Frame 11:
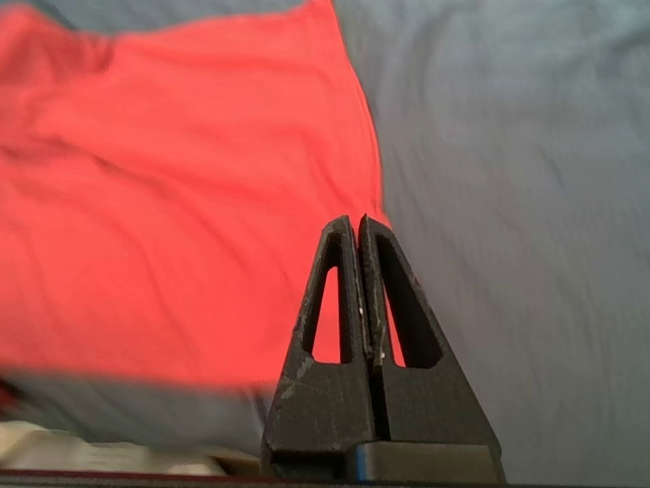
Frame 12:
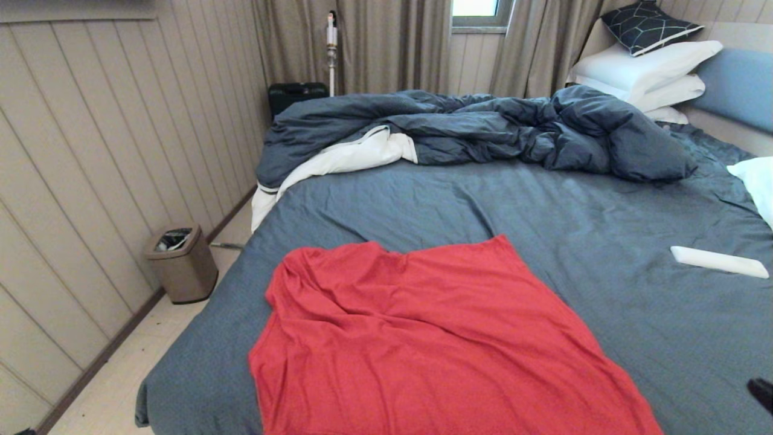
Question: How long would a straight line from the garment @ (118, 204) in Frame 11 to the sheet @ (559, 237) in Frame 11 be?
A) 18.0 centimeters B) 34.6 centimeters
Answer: B

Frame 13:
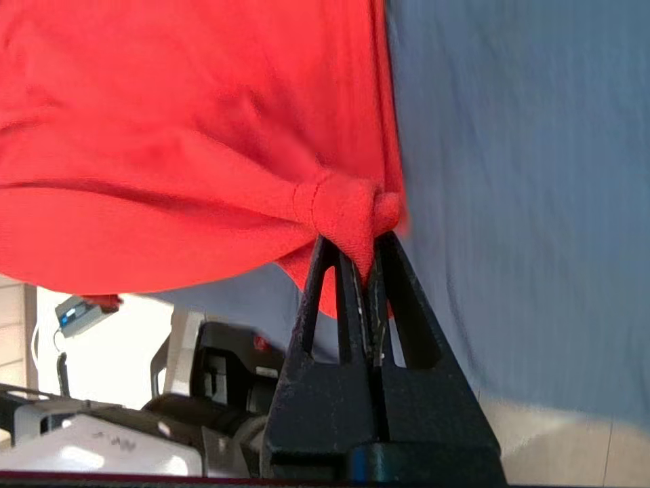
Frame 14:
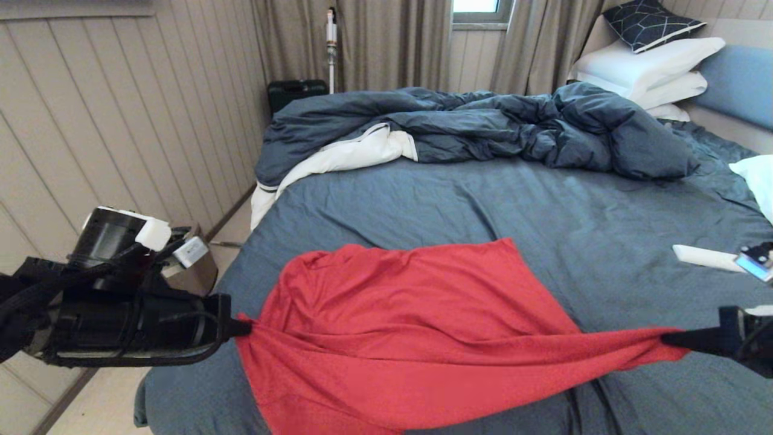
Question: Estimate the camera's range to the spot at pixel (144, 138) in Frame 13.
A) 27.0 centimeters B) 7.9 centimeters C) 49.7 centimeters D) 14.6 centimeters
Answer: A

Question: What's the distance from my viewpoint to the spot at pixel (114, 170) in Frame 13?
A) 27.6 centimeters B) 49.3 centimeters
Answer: A

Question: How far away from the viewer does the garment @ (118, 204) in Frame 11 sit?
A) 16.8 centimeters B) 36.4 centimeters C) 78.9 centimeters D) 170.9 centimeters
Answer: B

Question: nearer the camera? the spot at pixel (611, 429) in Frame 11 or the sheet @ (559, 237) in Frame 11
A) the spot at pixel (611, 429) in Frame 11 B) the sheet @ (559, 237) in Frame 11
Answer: A

